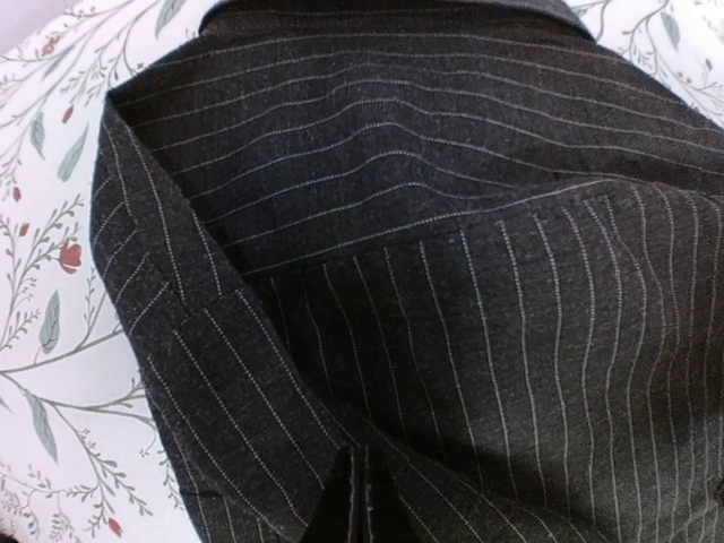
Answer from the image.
1. How much distance separates the camera from the surface at [135, 163] in centimetres? Number only.
11.4
2. Given the surface at [213, 425] and the surface at [94, 43], return the one farther from the camera.
surface at [94, 43]
3. What's the camera's distance to the surface at [652, 377] in centimetres? Number only.
12.1
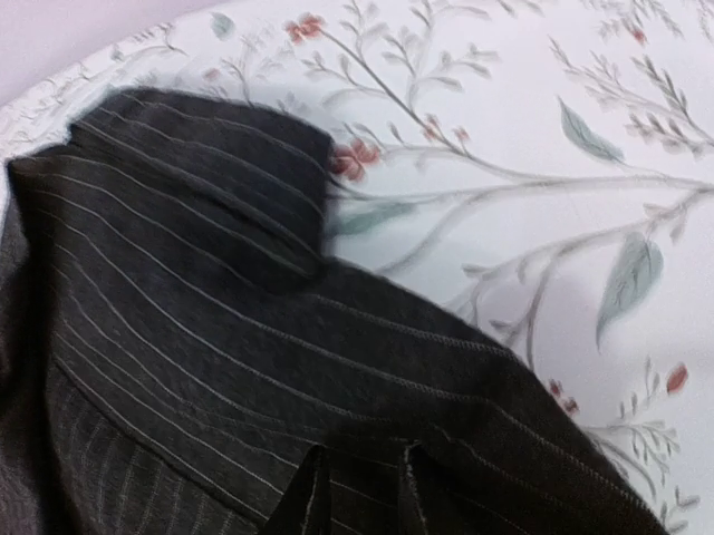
4. How much distance separates the camera from the surface at [232, 437] in centimetres? Number only.
10.3
5. Given the surface at [590, 469] and the surface at [334, 186], return the one farther from the camera.
surface at [334, 186]
6. What's the camera's distance to the surface at [662, 225] in centimetres? Number only.
8.4
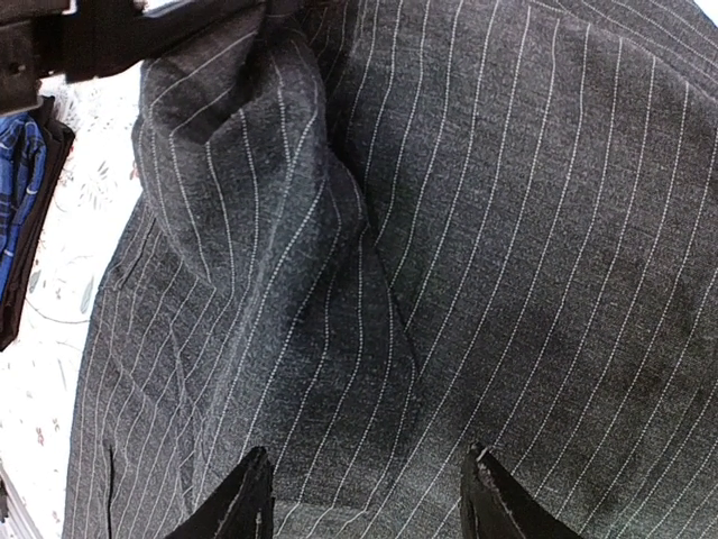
7. How much distance separates the camera from the surface at [357, 253] in centimetres? Number only.
12.7
8. Given the surface at [139, 491] and the surface at [374, 188], return the one farther from the camera.
surface at [139, 491]
9. What's the camera's distance to the surface at [671, 177] in centimetres? Number only.
8.7
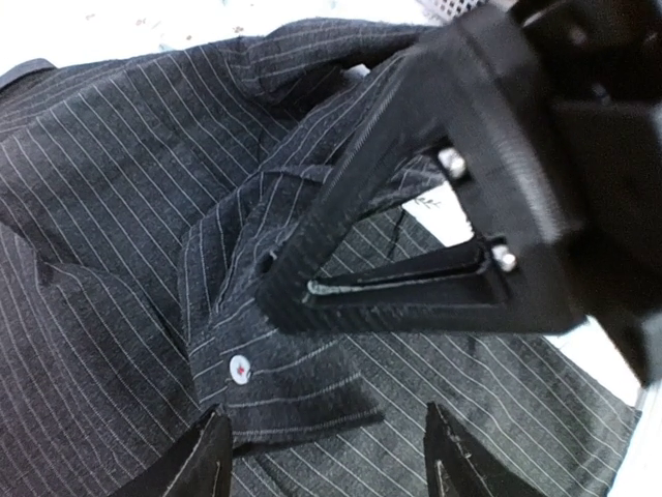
10. How much distance separates the camera from the surface at [167, 16] in centimetres? Number only.
28.1
11. Given the surface at [128, 477] and the surface at [453, 347], return the one farther from the camera.
surface at [453, 347]
12. What's the camera's distance to the surface at [230, 72] in centimetres? Number only.
23.1
